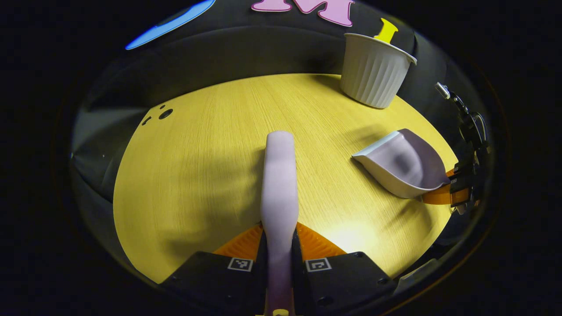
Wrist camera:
> Which is the more distant of the spot at (179, 135) and the spot at (289, 187)? Reply in plain English.
When the spot at (179, 135) and the spot at (289, 187) are compared by camera distance, the farther is the spot at (179, 135).
> What's the camera depth reading for the spot at (333, 234)? Reply in plain English.
Looking through the camera, the spot at (333, 234) is about 144 millimetres away.
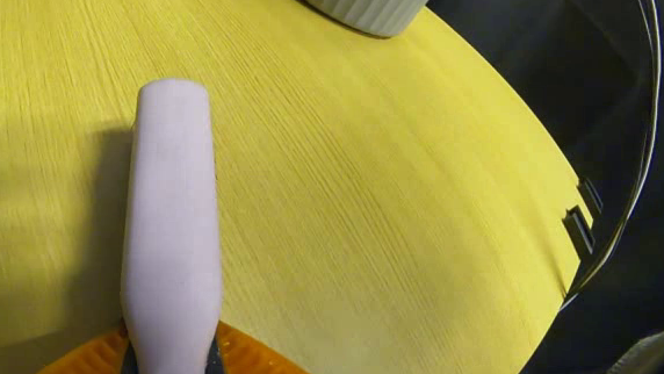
> Which is the more distant of the spot at (101, 215) and the spot at (352, 307)? Reply in plain English.
When the spot at (101, 215) and the spot at (352, 307) are compared by camera distance, the farther is the spot at (352, 307).
> What's the camera depth reading for the spot at (433, 188)? Reply in plain English.
Looking through the camera, the spot at (433, 188) is about 315 millimetres away.
